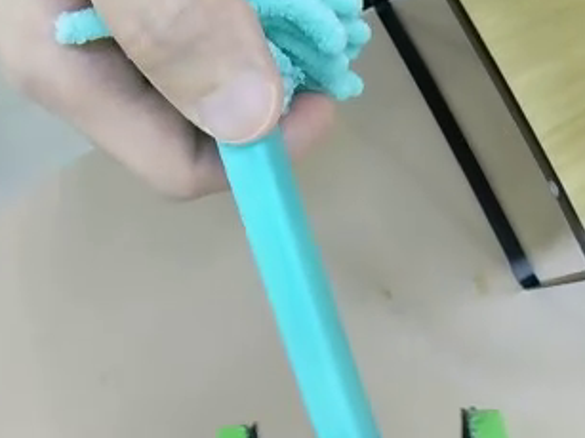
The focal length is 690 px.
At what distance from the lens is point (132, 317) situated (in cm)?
43.5

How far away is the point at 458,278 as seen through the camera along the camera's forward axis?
0.409 meters

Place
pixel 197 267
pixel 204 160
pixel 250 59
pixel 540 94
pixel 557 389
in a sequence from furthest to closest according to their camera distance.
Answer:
pixel 197 267 > pixel 557 389 > pixel 540 94 > pixel 204 160 > pixel 250 59

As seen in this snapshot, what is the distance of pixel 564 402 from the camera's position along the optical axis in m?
0.389

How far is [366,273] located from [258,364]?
87 millimetres

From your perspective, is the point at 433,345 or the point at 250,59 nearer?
the point at 250,59

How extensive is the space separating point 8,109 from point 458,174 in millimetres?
1335

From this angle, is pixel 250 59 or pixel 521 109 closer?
pixel 250 59

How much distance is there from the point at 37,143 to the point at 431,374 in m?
1.281

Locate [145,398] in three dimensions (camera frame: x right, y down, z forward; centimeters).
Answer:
(-9.4, 11.4, 42.6)

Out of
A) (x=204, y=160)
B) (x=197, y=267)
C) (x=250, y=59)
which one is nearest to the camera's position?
(x=250, y=59)

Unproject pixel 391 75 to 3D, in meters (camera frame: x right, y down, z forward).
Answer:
(0.063, -0.092, 0.432)

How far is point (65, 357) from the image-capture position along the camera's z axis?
43.8cm

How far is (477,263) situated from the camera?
0.408 m

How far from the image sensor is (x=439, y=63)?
16.90 inches

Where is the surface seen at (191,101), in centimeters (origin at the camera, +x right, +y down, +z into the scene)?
(-1.8, -2.0, 11.9)

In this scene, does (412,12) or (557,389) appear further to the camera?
(412,12)

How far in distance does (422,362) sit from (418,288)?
4.5 cm

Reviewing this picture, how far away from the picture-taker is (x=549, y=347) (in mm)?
395

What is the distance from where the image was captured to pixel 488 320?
403 millimetres

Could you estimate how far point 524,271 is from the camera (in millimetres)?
401

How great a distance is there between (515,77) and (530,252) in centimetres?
17.4
